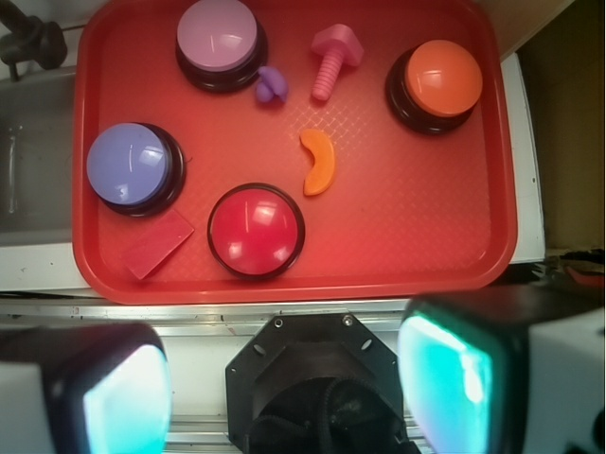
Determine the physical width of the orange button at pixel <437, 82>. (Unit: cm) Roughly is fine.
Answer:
7
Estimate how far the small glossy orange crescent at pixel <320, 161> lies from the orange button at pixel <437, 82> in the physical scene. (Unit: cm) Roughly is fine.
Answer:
12
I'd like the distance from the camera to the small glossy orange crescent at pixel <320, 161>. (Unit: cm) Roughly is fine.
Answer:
28
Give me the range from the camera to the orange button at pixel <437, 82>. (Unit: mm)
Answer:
264
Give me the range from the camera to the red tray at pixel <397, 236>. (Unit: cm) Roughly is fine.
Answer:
29
